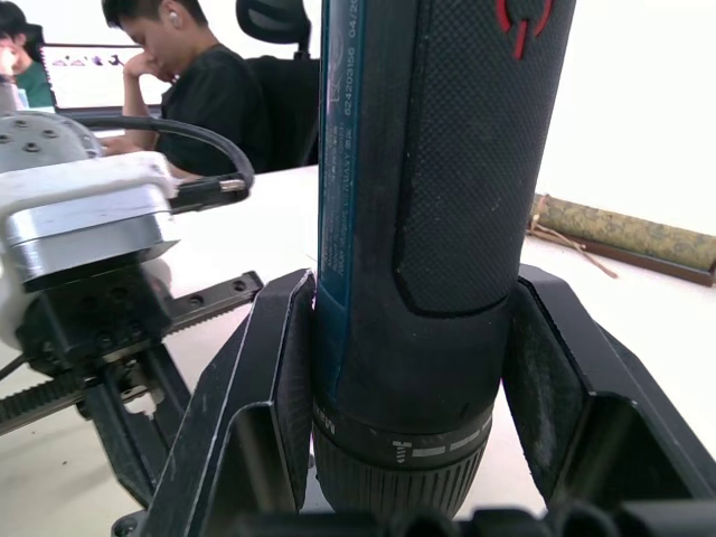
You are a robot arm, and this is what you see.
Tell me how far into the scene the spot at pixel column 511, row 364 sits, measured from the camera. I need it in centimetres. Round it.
8 cm
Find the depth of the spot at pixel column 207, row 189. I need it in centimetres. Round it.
14 cm
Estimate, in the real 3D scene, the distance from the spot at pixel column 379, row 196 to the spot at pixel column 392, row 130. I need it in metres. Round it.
0.01 m
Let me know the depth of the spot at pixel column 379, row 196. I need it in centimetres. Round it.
6 cm
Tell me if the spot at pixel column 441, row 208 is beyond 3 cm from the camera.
yes
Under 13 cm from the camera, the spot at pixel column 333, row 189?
yes
